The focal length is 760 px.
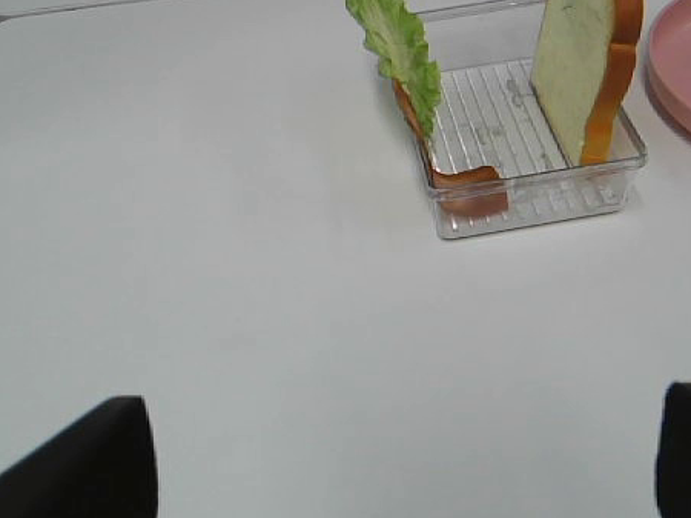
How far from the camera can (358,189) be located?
1.677 ft

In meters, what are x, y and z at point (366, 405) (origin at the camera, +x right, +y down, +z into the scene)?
(0.011, 0.077, 0.404)

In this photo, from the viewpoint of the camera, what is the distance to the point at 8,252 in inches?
19.91

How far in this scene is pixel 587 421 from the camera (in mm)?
383

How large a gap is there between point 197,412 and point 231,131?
23.1 centimetres

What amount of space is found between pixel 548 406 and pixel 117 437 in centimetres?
31.9

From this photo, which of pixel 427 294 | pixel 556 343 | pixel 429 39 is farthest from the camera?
pixel 429 39

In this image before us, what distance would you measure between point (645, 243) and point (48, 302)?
365mm

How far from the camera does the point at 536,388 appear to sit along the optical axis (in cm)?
39.9

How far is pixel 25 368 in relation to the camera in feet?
1.462

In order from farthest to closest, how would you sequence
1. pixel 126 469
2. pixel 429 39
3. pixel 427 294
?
pixel 429 39 > pixel 427 294 > pixel 126 469

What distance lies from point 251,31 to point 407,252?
0.283 metres

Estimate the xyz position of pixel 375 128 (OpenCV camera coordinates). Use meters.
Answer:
(0.022, -0.095, 0.550)

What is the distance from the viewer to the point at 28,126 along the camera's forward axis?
0.590 m

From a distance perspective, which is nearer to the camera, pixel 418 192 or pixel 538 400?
pixel 538 400

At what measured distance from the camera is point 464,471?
37.4cm

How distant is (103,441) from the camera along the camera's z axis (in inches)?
4.10

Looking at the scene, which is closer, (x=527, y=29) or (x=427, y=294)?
(x=427, y=294)

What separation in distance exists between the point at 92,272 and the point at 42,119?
172 millimetres

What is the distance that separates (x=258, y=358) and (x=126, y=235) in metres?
0.138

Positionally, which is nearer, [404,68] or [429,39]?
[404,68]

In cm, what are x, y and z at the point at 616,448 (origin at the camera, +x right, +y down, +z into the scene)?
(13.5, 9.4, 37.2)

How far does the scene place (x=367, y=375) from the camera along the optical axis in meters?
0.416
